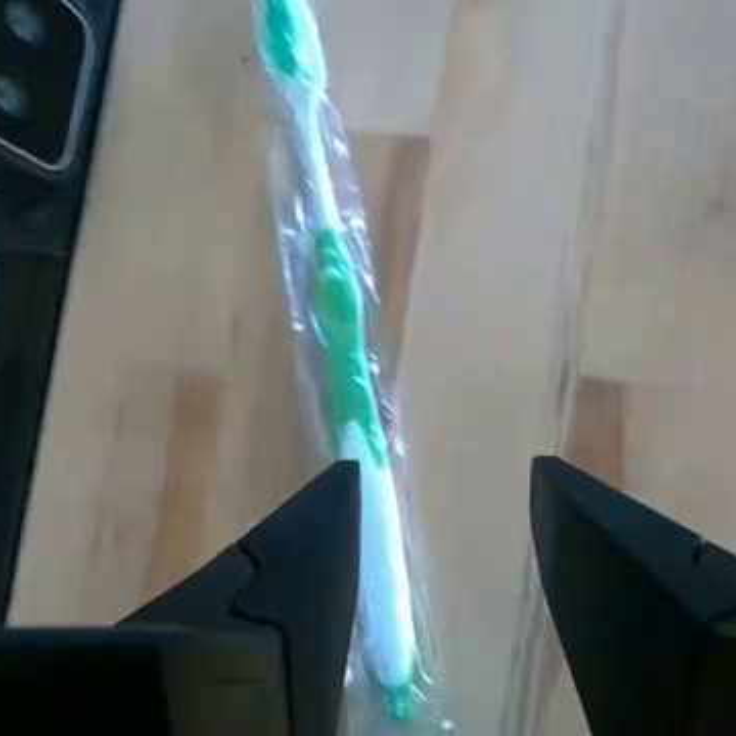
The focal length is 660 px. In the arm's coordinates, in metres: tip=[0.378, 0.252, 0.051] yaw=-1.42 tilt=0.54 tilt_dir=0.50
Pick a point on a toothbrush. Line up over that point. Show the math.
Toothbrush: at (287, 33)
Spot straight below the gripper: (480, 474)
Offset right in the image ≈ -0.043 m
Offset up in the image ≈ 0.107 m
Image right, in the arm's axes = (cos(yaw), sin(yaw)) = (cos(-1.42), sin(-1.42)) = (0.150, -0.989)
Image up, in the arm's axes = (-sin(yaw), cos(yaw)) = (0.989, 0.150)
Move = offset right * image right + offset up * image up = -0.043 * (0.150, -0.989) + 0.107 * (0.989, 0.150) = (0.099, 0.059) m
Target = tip + move = (0.378, 0.252) + (0.099, 0.059) = (0.477, 0.311) m
Length of the move = sqrt(0.099^2 + 0.059^2) = 0.115 m
Lined up to begin with (within 0.02 m)? 0.115 >= 0.02, so no
